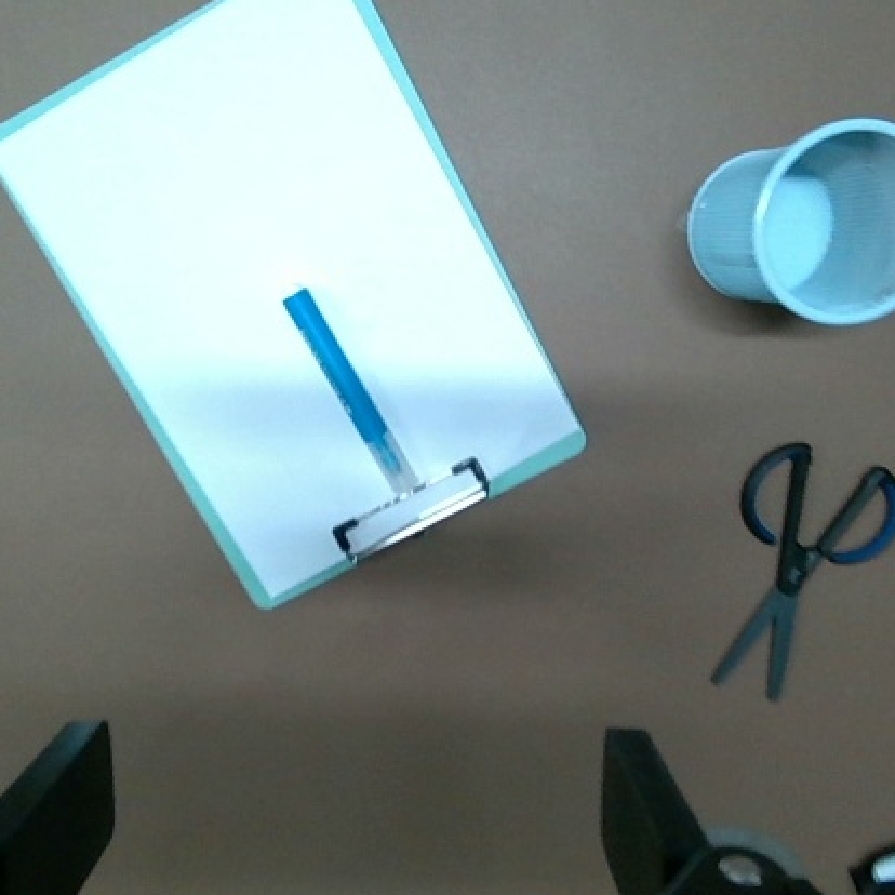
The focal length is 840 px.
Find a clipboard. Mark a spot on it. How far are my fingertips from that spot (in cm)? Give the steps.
Where the fingertips would meet: at (365, 749), depth ≈ 16.4 cm
Clipboard: at (254, 158), depth ≈ 45.4 cm
Forward = object depth − fingertip depth = 45.4 − 16.4 = 29.0 cm
Right of the fingertips ≈ -8.0 cm
Down from the fingertips ≈ -21.5 cm
Straight-line distance = √(forward² + right² + down²) = √(29.0² + (-8.0)² + (-21.5)²) = 37.0 cm
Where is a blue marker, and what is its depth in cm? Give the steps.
Location: (308, 316)
Edge pixels: (293, 294), (409, 491)
Apparent size = √((409 − 293)² + (491 − 294)²) = 229 px
True size ≈ 13.1 cm
Depth = focal length × true size ÷ apparent size = 840 × 13.1 ÷ 229 = 48.1 cm
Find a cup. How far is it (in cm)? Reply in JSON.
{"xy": [831, 225], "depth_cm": 45.8}
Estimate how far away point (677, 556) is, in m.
0.506
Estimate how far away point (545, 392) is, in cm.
48.3
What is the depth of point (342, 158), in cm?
45.5
